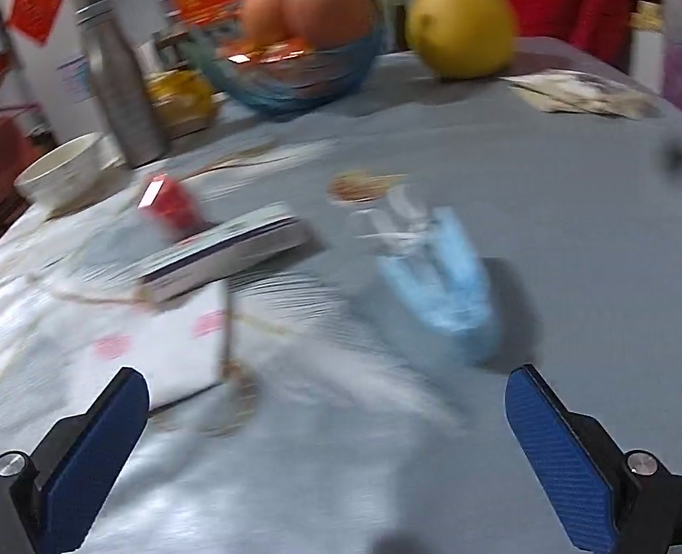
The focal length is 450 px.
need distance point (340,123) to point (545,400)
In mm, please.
About 356 mm.
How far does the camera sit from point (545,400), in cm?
About 9.2 cm.
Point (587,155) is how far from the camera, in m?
About 0.283 m.
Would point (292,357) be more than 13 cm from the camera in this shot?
Yes.
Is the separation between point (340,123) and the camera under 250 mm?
No.
